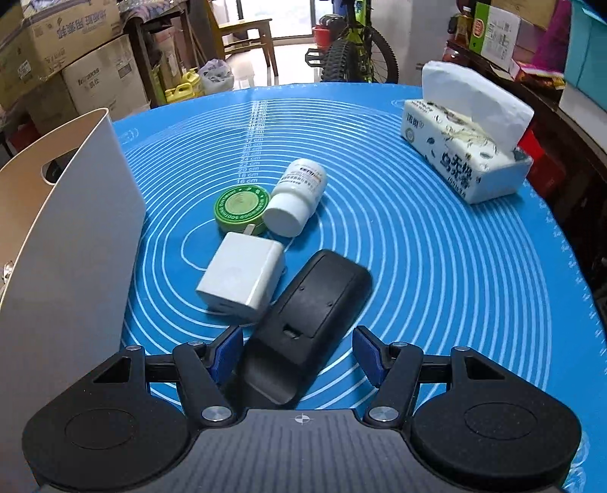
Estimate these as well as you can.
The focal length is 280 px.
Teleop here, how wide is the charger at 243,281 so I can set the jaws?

Somewhere near 4.7 cm.

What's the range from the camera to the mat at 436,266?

Depth: 20.2 cm.

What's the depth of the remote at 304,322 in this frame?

16.3 cm or so.

